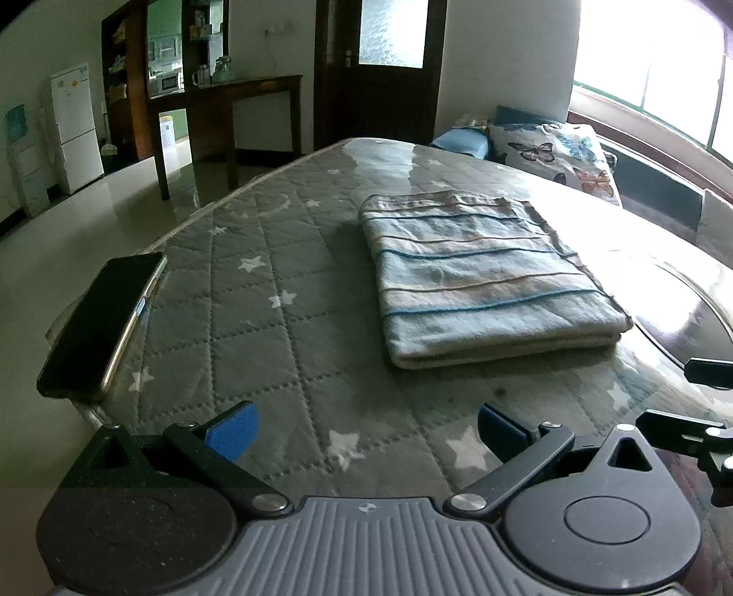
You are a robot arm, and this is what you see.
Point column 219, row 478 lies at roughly 6.9 cm from the camera.
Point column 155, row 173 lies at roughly 259.9 cm from the camera.
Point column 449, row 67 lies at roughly 155.7 cm from the camera.
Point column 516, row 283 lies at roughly 23.8 cm from the camera.
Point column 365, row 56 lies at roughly 193.0 cm from the camera.
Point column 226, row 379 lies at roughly 19.5 cm from the camera.
